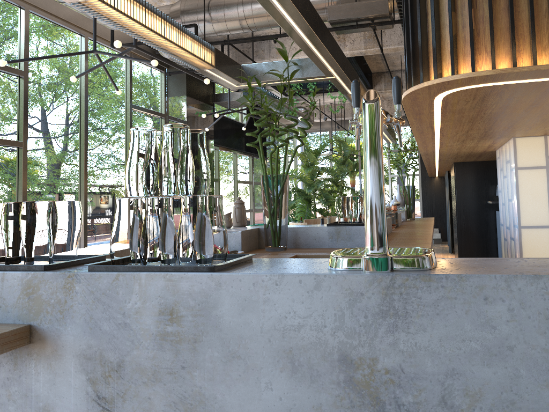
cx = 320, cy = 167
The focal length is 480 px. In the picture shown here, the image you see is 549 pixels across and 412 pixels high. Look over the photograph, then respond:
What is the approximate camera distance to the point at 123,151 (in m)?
7.19

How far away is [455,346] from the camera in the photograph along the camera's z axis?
1.11 meters

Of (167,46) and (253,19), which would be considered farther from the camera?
(253,19)

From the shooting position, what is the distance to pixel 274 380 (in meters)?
1.20

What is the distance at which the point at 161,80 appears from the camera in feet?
27.2

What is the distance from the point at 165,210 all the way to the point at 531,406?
106 cm

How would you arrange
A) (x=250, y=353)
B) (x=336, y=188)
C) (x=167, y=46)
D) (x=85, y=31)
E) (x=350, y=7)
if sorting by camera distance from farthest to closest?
1. (x=336, y=188)
2. (x=85, y=31)
3. (x=350, y=7)
4. (x=167, y=46)
5. (x=250, y=353)

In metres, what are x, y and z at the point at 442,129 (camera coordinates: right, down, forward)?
(1.16, -0.37, 4.52)

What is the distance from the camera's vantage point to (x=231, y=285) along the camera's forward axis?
1246 millimetres

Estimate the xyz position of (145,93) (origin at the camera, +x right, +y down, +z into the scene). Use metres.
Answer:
(-2.87, -1.22, 7.83)

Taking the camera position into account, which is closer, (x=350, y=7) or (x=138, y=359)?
(x=138, y=359)

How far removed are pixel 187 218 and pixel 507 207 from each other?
5.40m

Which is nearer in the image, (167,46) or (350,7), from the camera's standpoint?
(167,46)

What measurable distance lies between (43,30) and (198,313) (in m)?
5.86

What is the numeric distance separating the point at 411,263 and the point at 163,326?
2.25 ft

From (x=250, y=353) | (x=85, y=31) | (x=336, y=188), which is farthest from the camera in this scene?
(x=336, y=188)

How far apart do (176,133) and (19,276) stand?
25.0 inches

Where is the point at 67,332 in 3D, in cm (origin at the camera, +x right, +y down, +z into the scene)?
(-72, 47, 136)

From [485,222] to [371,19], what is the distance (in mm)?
5079

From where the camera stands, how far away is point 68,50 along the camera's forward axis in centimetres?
620

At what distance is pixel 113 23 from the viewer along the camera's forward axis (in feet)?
7.93

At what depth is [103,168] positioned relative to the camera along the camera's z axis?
676cm

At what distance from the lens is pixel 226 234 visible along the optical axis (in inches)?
58.2
